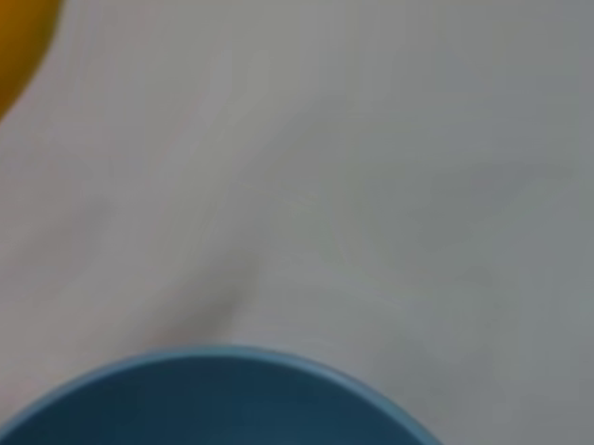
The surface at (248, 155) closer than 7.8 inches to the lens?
No.

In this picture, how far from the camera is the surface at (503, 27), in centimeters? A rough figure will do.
Roughly 39 centimeters from the viewpoint.

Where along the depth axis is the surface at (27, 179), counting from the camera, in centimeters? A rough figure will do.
43 centimeters, roughly.

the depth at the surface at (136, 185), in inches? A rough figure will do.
Maybe 16 inches.

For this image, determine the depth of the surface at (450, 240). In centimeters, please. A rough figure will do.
It's roughly 34 centimeters from the lens.

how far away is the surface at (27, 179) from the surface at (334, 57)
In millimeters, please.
Around 167 millimeters, point to point.

